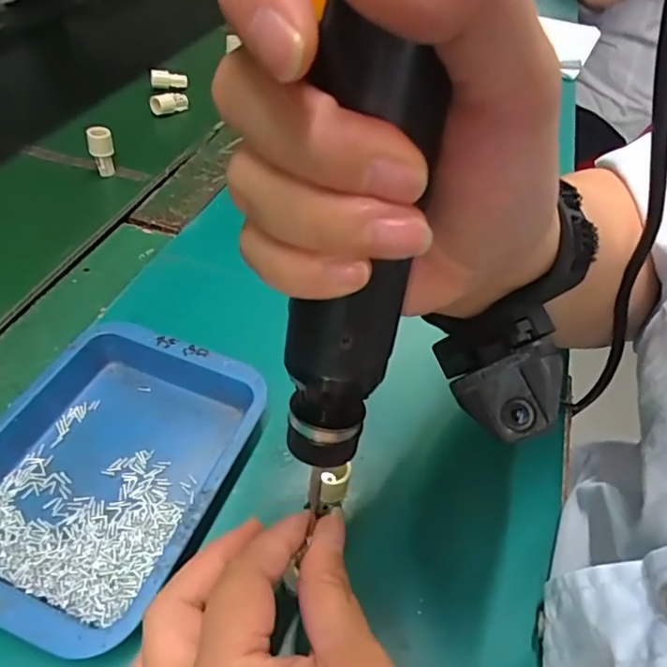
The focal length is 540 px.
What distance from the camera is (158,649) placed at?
0.172 metres

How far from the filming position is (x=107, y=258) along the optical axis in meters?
0.398

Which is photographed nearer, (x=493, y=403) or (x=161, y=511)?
(x=493, y=403)

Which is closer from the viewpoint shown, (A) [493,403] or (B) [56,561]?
(A) [493,403]

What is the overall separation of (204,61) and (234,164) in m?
0.710

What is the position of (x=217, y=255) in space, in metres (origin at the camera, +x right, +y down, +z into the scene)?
(-0.088, -0.059, 0.408)

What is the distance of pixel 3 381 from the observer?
1.037ft

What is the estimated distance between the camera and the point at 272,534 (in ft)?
0.647

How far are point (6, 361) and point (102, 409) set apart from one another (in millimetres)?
74

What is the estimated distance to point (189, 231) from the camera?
16.64 inches

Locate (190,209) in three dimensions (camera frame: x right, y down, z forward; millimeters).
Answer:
(-118, -103, 445)

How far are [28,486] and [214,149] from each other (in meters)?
0.353

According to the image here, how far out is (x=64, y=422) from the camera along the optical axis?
29.9 centimetres

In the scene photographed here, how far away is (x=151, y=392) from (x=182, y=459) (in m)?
0.052

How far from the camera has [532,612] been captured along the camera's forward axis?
26.0 centimetres

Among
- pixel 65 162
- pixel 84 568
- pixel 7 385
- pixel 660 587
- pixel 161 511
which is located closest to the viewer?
pixel 660 587

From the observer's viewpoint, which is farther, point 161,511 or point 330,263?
point 161,511

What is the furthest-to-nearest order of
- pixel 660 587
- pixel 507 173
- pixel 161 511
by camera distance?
pixel 161 511 > pixel 660 587 > pixel 507 173

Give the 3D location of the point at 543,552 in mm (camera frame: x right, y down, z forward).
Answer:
(108, 113, 276)

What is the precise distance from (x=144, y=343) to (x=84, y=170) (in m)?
0.264

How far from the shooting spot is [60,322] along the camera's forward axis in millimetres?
352

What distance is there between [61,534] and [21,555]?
0.058ft

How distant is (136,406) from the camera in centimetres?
31.4
